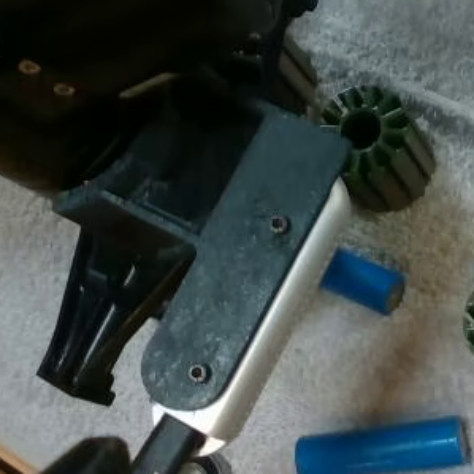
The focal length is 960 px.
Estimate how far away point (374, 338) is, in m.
0.383
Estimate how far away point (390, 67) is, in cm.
42.0
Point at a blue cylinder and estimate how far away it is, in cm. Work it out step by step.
Pixel: (424, 446)
Edge pixels: (295, 463), (464, 439)
Span in the image = √((464 − 295)² + (463 − 439)²) = 171 px
Real span ≈ 6.5 cm
Distance from the camera = focal length × real span ÷ span in the image = 960 × 6.5 ÷ 171 = 36.5 cm
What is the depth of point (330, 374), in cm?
38.4
